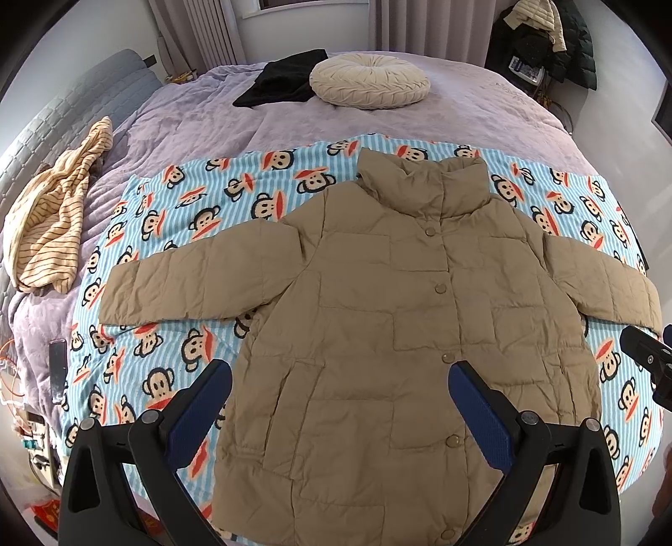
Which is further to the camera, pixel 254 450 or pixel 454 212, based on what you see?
pixel 454 212

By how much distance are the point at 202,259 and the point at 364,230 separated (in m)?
0.280

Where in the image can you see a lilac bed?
(209, 122)

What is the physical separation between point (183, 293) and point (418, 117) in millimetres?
704

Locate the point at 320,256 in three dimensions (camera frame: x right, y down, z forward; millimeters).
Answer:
(-27, -46, 391)

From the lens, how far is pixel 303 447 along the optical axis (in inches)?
10.12

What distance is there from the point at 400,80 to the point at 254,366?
76.6 centimetres

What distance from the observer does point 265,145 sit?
1.866 feet

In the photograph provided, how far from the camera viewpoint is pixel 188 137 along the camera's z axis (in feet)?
2.228

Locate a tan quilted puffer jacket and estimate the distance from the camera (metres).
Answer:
(378, 303), 0.348 metres

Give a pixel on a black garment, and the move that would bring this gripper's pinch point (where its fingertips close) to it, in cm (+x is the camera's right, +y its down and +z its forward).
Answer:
[285, 80], offset (-18.2, -75.2, 54.3)

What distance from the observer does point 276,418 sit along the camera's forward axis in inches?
10.88

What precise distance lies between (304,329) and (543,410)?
353 mm

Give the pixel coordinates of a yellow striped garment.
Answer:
(55,209)

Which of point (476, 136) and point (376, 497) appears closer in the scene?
point (376, 497)

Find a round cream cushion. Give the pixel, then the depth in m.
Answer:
[370, 80], 0.533 m

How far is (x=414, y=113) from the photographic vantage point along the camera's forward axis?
1.933 ft

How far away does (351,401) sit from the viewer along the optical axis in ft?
0.917

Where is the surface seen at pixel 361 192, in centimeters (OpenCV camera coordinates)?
(3.9, -15.6, 41.1)

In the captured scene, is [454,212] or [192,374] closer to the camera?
[192,374]

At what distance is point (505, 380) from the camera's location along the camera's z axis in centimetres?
26.8

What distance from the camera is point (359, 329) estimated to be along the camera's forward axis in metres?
0.331

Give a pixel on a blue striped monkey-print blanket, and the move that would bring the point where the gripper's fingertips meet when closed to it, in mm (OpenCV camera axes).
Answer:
(176, 219), offset (-350, -182, 339)
